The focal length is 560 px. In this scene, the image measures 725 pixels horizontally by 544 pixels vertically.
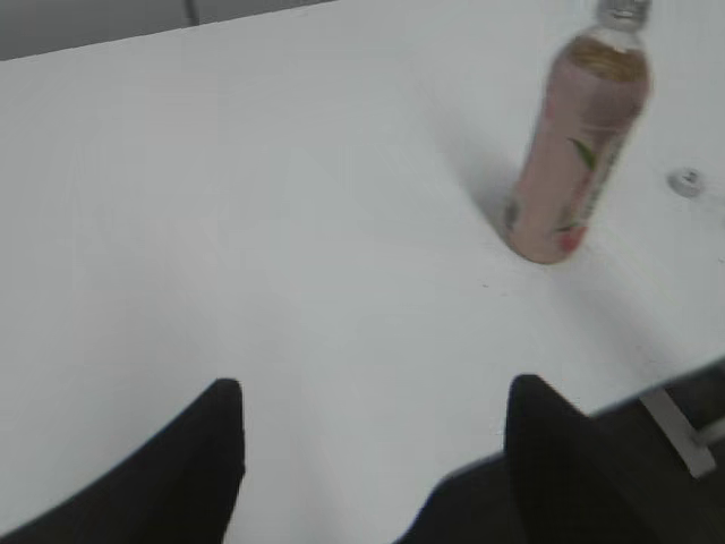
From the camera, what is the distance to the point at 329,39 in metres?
0.64

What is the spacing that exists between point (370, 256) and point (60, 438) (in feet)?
0.79

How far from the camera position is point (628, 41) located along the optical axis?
0.31 m

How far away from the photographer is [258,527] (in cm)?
31.6

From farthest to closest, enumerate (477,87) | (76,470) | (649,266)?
(477,87), (649,266), (76,470)

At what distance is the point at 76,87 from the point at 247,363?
0.37 meters

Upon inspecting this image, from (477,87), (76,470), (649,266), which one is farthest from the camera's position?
(477,87)

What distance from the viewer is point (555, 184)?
0.38 meters

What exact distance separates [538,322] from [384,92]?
296 millimetres

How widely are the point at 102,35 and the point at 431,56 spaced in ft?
1.37

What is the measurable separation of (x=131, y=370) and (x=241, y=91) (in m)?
0.32

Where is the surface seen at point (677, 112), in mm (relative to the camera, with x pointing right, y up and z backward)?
(318, 142, -566)

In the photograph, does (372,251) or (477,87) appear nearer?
(372,251)

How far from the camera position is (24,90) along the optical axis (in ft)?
1.85

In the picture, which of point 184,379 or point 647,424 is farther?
point 647,424

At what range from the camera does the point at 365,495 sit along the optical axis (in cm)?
32.9

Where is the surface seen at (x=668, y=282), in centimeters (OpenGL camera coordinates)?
(23.6, -2.3, -43.4)

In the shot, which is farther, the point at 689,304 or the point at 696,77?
the point at 696,77

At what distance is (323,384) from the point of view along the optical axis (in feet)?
1.22

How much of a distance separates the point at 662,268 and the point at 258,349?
1.041 ft

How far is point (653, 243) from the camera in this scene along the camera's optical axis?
45.9 centimetres

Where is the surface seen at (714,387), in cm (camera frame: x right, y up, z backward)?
(68.6, -26.1, -109.7)

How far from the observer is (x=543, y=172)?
1.252ft
